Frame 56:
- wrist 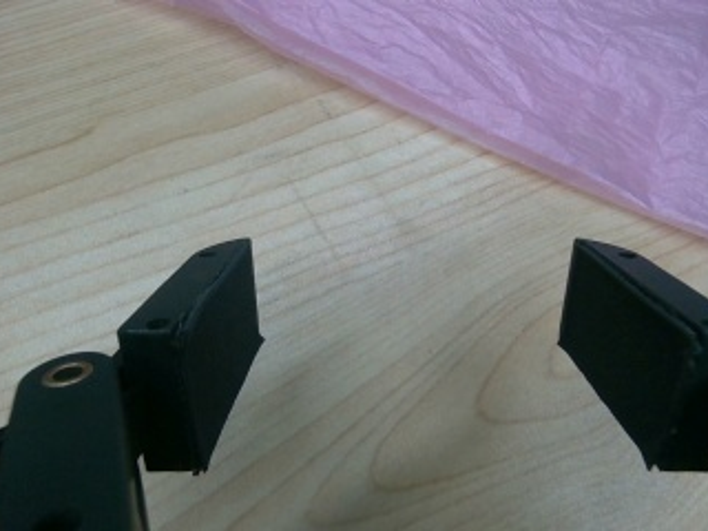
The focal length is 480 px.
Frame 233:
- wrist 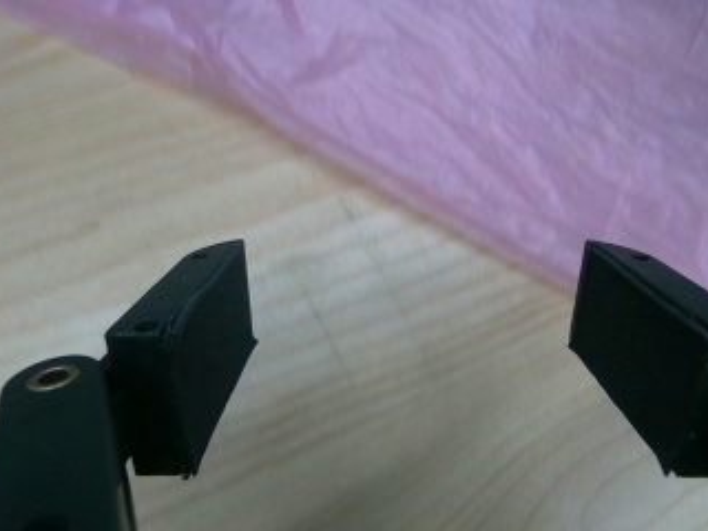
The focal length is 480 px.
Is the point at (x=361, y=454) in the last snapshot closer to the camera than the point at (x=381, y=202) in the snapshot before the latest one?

Yes

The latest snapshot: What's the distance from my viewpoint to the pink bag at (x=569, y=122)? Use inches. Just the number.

6.8

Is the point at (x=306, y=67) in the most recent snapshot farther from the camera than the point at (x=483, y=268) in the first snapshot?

Yes

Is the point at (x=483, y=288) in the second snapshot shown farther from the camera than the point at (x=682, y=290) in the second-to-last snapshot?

Yes

